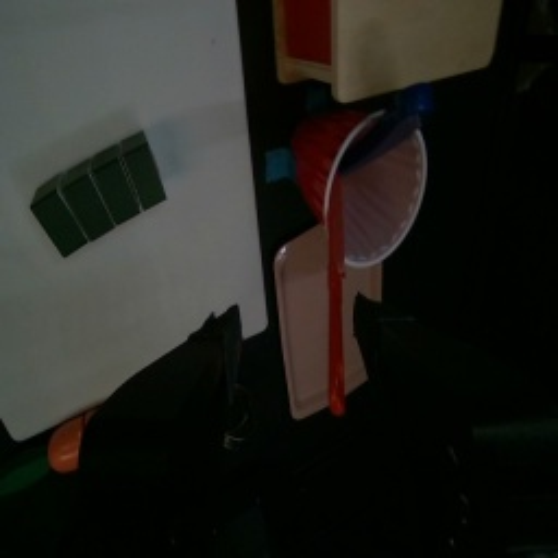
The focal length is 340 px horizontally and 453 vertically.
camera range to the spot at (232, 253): 36.3 cm
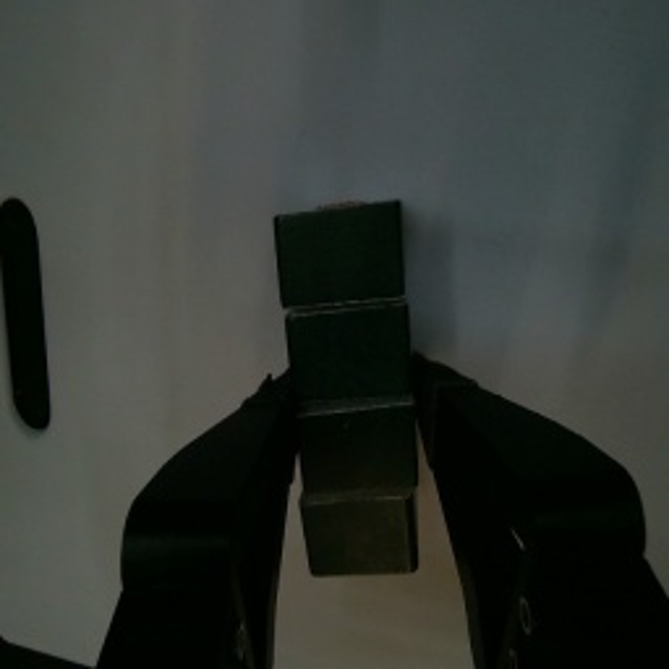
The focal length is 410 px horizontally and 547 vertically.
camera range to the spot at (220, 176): 16.6 cm
